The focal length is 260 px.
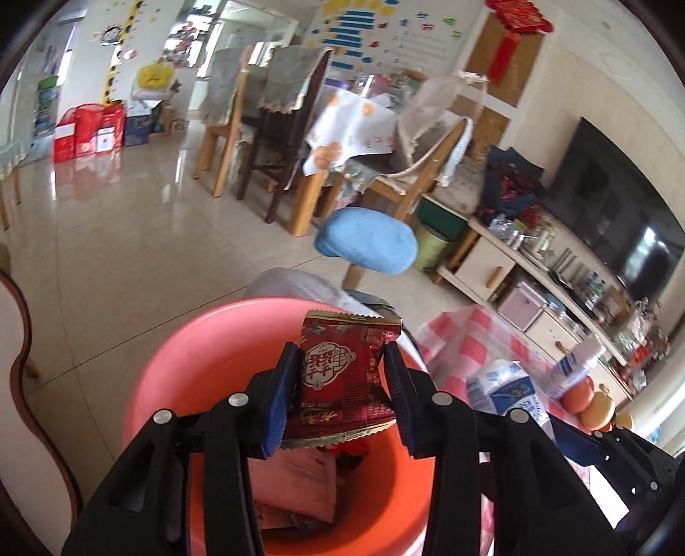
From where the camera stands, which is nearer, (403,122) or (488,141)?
(403,122)

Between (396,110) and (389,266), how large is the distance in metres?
0.927

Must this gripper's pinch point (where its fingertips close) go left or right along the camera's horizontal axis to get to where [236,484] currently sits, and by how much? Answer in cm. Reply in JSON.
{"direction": "left", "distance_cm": 2.5}

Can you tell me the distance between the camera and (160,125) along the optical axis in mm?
2002

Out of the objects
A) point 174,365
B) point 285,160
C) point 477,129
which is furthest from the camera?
point 477,129

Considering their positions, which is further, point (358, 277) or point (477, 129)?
point (477, 129)

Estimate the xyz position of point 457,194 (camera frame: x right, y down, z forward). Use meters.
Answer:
(0.663, -0.520, 1.383)

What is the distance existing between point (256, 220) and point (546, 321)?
67.77 inches

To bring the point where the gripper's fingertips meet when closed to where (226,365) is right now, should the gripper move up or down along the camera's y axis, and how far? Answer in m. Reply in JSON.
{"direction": "down", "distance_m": 0.034}

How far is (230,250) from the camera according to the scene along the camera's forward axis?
1.092 metres

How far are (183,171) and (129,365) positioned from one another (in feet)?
5.204

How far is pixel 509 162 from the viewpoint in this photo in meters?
1.183

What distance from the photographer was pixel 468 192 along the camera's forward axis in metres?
1.348

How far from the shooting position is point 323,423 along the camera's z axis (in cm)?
9.1

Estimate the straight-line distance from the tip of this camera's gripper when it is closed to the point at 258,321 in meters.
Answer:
0.106

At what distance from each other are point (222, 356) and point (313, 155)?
1.081 m

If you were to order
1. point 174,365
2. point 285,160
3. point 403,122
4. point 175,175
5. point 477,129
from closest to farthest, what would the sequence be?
1. point 174,365
2. point 403,122
3. point 285,160
4. point 477,129
5. point 175,175

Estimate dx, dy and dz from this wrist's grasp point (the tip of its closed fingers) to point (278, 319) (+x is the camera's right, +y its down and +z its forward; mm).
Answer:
(-56, -4, 87)

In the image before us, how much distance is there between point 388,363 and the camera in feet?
0.340

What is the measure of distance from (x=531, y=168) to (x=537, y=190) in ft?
0.503

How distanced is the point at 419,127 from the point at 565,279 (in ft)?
4.240

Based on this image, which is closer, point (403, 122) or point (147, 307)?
point (147, 307)

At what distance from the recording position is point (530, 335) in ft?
3.985

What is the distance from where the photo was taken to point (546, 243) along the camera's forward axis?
1127mm

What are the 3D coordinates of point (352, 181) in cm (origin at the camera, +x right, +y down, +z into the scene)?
(4.4, -51.7, 127.8)

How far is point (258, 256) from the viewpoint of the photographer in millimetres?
1132

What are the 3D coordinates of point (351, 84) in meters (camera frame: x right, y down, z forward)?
(0.033, -0.931, 0.976)
